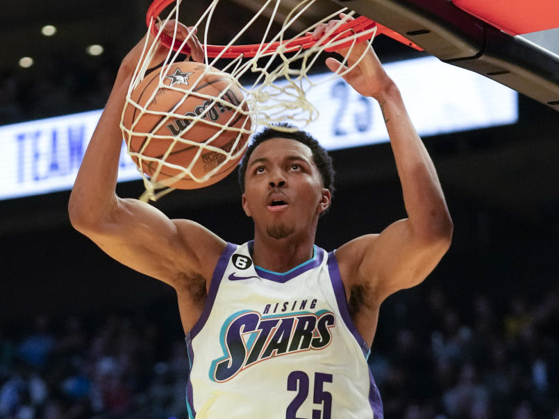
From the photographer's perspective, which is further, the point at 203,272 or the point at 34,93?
the point at 34,93

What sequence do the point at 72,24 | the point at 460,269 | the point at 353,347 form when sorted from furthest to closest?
the point at 72,24
the point at 460,269
the point at 353,347

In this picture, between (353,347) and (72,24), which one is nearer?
(353,347)

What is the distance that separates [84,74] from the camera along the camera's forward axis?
26.3 metres

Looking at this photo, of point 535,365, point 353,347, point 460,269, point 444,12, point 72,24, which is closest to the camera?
point 444,12

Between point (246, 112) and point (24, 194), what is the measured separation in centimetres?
1951

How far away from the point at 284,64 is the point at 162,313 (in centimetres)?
1911

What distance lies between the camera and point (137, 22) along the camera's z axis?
2771cm

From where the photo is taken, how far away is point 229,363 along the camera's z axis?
626 centimetres

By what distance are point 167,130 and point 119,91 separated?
1.02 feet

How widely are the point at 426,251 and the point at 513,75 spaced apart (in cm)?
63

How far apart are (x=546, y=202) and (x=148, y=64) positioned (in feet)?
62.6

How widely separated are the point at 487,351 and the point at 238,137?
14.1 metres

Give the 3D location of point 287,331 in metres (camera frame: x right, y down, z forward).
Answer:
(0.02, 0.36, 6.28)

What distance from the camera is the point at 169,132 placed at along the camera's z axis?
596 centimetres

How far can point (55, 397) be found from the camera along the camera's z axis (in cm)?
2299

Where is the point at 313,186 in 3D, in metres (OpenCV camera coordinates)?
(0.11, -0.07, 6.66)

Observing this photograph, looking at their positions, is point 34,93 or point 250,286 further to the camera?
point 34,93

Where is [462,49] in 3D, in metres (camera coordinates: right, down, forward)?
(0.46, -0.41, 5.48)

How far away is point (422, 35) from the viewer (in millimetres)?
5367

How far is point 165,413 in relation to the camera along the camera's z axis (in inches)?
805

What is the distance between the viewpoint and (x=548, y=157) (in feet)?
81.5

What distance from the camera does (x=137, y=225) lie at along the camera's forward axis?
636 cm
